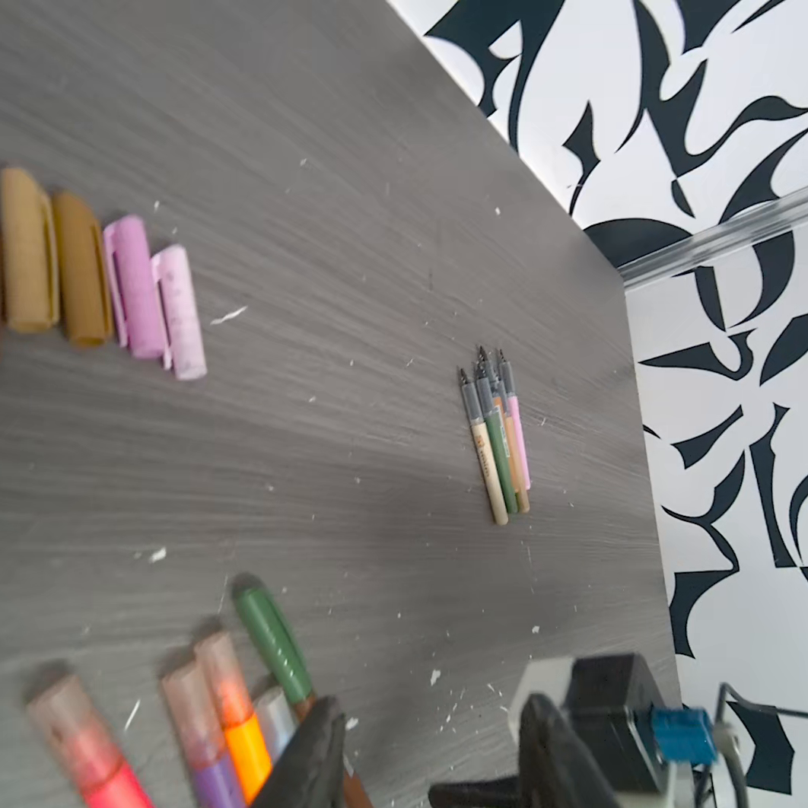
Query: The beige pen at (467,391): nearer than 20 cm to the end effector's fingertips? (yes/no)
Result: no
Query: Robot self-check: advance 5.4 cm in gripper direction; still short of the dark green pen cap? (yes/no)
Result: yes
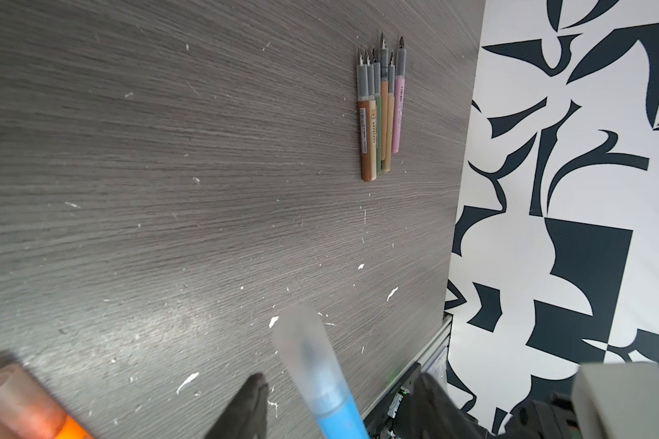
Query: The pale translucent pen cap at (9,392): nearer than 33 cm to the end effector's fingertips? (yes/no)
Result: yes
